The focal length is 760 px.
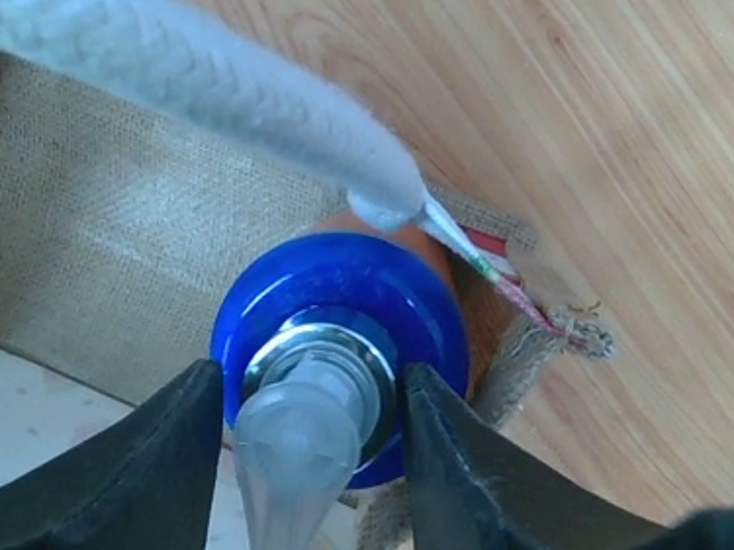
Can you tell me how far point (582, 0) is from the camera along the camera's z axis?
27.4 centimetres

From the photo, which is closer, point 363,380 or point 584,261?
point 363,380

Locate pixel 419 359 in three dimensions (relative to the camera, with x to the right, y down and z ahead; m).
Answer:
(0.011, 0.017, 0.155)

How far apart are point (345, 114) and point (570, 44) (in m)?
0.214

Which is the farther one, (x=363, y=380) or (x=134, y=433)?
(x=363, y=380)

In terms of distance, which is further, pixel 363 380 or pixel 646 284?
pixel 646 284

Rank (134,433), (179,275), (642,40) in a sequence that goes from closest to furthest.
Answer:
(134,433)
(642,40)
(179,275)

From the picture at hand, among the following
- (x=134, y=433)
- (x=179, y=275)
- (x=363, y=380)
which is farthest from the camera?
(x=179, y=275)

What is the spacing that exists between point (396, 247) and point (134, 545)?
8.3 centimetres

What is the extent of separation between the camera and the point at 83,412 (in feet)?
0.937

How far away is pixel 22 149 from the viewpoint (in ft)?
0.967

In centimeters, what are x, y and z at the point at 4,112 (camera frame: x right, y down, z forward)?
(-14.2, -6.4, 29.3)

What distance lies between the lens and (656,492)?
0.971 ft

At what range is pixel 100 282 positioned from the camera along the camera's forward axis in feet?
0.979

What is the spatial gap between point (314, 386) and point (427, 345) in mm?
36

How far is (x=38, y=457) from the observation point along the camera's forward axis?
0.829ft

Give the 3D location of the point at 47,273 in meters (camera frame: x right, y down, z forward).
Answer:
(-0.128, -0.001, 0.300)

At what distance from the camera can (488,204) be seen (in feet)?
0.938

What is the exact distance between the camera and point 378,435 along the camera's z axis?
14.3cm

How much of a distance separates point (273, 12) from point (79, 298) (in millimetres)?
134

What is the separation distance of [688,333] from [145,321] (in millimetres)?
208

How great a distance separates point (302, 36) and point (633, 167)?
0.131 m

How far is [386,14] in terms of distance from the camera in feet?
0.916
